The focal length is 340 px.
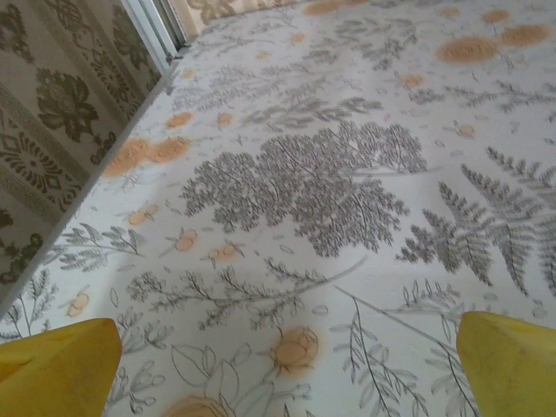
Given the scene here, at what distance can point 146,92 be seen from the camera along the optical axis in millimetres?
442

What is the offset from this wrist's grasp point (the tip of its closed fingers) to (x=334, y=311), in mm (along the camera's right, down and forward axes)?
(23, 12, 60)

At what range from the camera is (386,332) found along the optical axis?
0.467 ft

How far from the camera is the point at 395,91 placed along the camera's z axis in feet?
0.803

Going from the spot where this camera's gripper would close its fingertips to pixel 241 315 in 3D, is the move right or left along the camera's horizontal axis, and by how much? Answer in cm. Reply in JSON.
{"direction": "left", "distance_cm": 2.1}

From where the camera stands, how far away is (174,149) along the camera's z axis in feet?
0.873

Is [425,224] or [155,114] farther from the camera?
[155,114]

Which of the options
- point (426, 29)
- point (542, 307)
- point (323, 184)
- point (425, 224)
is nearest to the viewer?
point (542, 307)

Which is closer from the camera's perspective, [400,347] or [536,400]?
[536,400]

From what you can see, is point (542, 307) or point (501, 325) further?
point (542, 307)

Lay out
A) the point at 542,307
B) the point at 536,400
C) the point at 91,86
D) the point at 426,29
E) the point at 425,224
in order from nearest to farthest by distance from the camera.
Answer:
the point at 536,400
the point at 542,307
the point at 425,224
the point at 426,29
the point at 91,86

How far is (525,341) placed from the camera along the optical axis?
0.235 ft

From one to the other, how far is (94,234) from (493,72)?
295mm

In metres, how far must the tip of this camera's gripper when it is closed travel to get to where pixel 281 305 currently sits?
0.069

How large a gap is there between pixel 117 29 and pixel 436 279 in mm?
435

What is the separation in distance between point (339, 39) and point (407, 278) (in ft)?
0.820

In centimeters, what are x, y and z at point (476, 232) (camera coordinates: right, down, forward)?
(9.4, 1.1, 16.1)

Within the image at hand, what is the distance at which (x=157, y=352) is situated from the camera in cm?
16.1

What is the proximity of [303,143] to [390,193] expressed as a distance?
0.240 feet

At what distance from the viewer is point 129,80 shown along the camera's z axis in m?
0.413

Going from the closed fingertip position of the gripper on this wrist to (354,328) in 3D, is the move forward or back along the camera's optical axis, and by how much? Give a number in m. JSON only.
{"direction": "forward", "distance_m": 0.053}

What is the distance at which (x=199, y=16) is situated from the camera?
0.442 meters

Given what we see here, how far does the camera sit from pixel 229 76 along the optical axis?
322mm

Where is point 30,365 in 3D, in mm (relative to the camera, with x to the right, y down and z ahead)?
(-51, 32, 68)

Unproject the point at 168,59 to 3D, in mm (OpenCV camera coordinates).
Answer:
(-153, -203, 456)

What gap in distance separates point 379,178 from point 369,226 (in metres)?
0.035

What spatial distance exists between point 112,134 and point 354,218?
1.059ft
